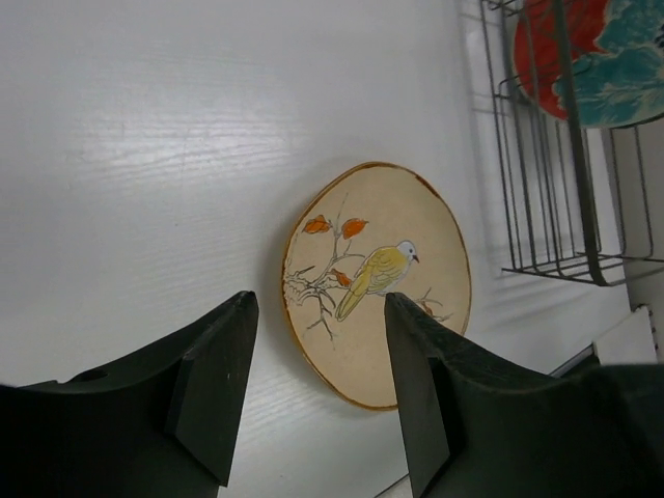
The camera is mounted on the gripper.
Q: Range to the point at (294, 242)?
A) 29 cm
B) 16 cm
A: A)
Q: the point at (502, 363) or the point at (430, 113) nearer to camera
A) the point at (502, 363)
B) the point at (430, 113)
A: A)
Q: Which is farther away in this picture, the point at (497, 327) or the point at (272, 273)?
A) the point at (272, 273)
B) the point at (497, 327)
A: B)
